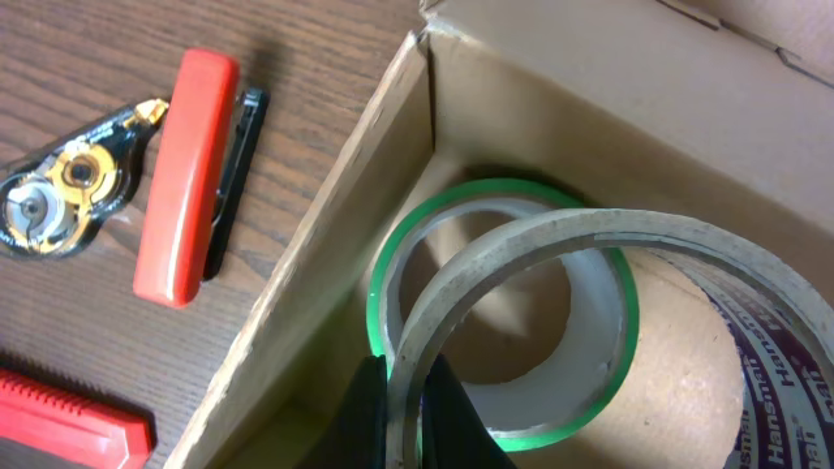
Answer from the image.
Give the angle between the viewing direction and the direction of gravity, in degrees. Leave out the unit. 4
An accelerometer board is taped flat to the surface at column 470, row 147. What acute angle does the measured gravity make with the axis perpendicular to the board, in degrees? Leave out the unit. 88
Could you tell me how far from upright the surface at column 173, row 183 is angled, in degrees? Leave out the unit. 82
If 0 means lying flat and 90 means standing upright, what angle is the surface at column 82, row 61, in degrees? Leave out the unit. 0
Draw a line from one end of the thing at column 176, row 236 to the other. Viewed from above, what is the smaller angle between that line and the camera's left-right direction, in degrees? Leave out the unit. 75
